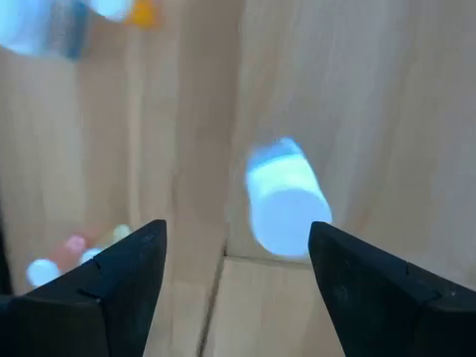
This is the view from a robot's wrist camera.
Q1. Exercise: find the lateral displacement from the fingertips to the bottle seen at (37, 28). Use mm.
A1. left: 128

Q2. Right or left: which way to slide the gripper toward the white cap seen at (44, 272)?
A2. left

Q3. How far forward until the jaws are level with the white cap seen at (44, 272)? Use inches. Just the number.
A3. 5.5

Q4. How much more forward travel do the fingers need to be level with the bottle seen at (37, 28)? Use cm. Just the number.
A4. 14.1

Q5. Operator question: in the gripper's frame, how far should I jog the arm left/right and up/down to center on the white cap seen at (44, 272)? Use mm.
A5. left: 158 / down: 116

